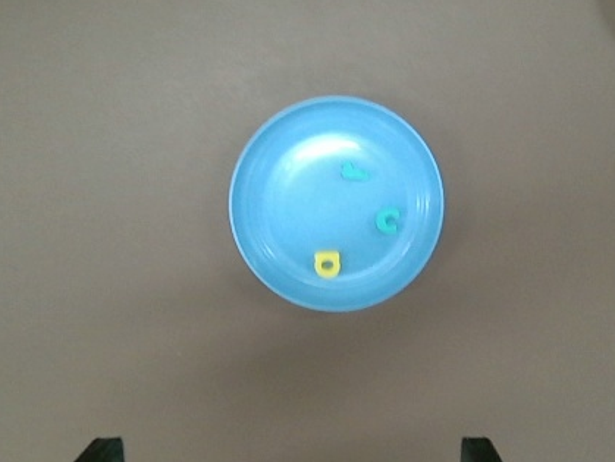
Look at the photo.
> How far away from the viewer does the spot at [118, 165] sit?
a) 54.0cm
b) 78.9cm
a) 54.0cm
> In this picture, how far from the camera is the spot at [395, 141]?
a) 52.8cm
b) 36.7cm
a) 52.8cm
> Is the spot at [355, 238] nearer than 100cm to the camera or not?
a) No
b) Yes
b) Yes
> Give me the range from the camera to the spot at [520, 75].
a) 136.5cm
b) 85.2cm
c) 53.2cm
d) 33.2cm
c) 53.2cm
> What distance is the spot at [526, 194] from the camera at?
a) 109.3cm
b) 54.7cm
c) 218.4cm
b) 54.7cm
